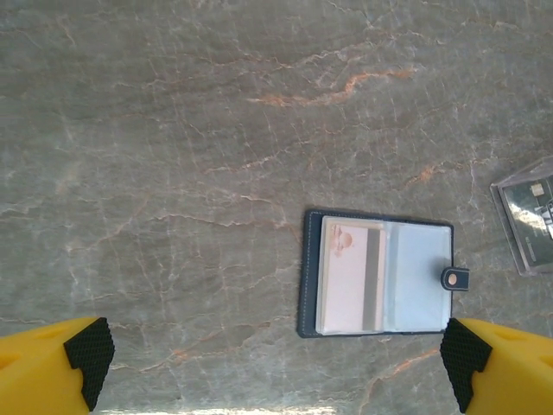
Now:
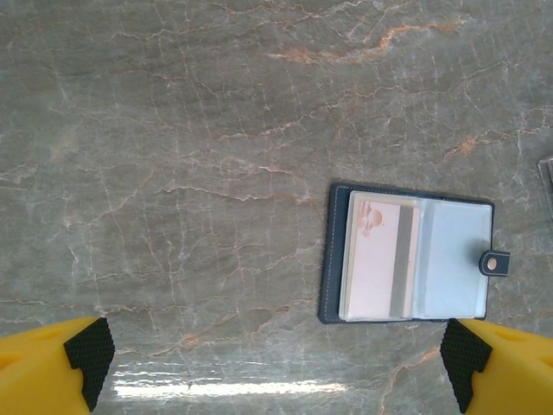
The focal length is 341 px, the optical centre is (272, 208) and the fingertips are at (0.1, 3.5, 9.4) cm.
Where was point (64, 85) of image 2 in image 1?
[69, 127]
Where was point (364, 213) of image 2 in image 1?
[335, 236]
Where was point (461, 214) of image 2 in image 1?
[423, 235]
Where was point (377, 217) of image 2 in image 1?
[347, 239]
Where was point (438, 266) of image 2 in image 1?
[405, 282]
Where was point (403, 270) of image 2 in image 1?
[373, 286]
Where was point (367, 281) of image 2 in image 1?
[341, 297]
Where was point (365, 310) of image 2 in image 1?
[340, 325]
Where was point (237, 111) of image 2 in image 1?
[221, 148]
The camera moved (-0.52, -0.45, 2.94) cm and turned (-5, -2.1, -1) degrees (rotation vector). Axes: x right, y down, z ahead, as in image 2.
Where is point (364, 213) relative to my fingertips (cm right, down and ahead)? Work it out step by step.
Same point in image 1: (335, 236)
Lens distortion: small
Corrected for the turn = (335, 236) rotated by (5, 2.1, 1) degrees = (348, 207)
Shift in x = 348 - 364 = -16 px
Pixels from centre = 348 - 272 = 76 px
Depth = (focal length * move right - pixels from centre * move ahead) / shift = (341 * (-0.52) - 76 * 2.94) / (-16) = (-177.32 - 223.44) / (-16) = -400.76 / (-16) = 25.0 cm
Right of the camera = (x - centre x) * depth / focal length = (364 - 272) * 25.0 / 341 = 6.7 cm
Down from the camera = (y - centre y) * depth / focal length = (213 - 208) * 25.0 / 341 = 0.4 cm
Offset = (right, down, depth) - fingertips = (6.7, 0.4, 25.0) - (0.1, 3.5, 9.4) = (6.6, -3.1, 15.6) cm
Between the fingers? no
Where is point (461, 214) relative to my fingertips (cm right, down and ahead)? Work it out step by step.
Same point in image 1: (423, 235)
Lens distortion: small
Corrected for the turn = (423, 235) rotated by (5, 2.1, 1) degrees = (437, 208)
Shift in x = 437 - 461 = -24 px
Pixels from centre = 437 - 272 = 165 px
Depth = (focal length * move right - pixels from centre * move ahead) / shift = (341 * (-0.52) - 165 * 2.94) / (-24) = (-177.32 - 485.1) / (-24) = -662.42 / (-24) = 27.6 cm
Right of the camera ≈ 15.5 cm
Down from the camera ≈ 0.5 cm
Offset = (right, down, depth) - fingertips = (15.5, 0.5, 27.6) - (0.1, 3.5, 9.4) = (15.4, -3.0, 18.2) cm
Between the fingers? no
